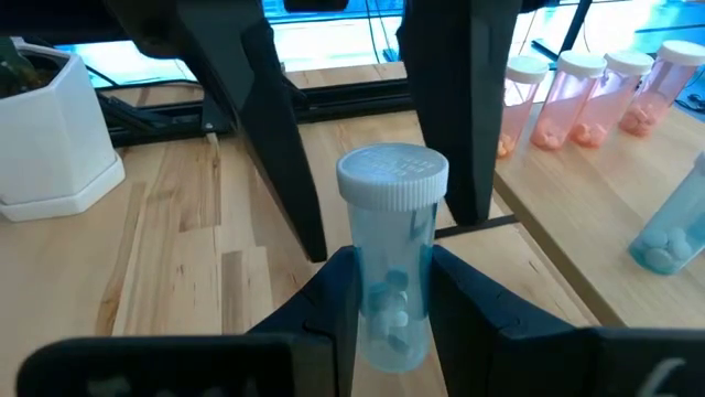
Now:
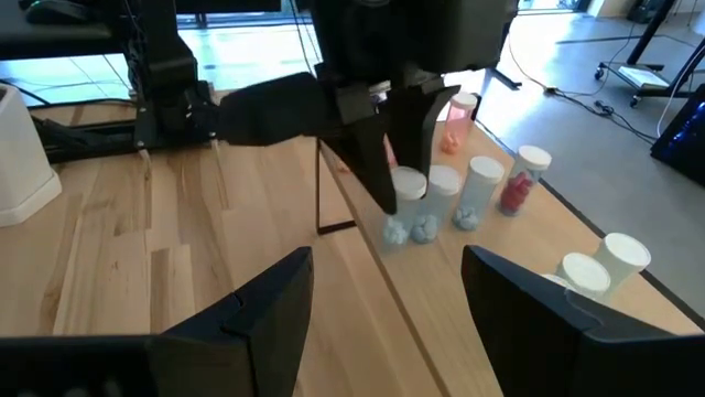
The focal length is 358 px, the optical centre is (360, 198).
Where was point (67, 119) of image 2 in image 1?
[134, 100]
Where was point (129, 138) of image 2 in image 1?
[196, 119]
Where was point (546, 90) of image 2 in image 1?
hidden
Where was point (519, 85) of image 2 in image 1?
hidden
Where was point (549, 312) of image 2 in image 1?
on the gripper
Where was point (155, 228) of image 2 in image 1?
[226, 225]
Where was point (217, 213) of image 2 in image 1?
hidden
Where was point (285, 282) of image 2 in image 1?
on the gripper
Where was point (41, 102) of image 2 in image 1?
[109, 83]
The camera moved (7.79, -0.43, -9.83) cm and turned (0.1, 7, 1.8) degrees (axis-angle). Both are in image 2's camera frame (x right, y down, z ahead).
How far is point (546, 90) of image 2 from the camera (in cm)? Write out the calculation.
In image 1: hidden, so can't triangulate
Estimated depth ≈ 289.4 cm
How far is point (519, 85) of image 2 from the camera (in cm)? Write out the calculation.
In image 1: hidden, so can't triangulate
Estimated depth ≈ 290.2 cm
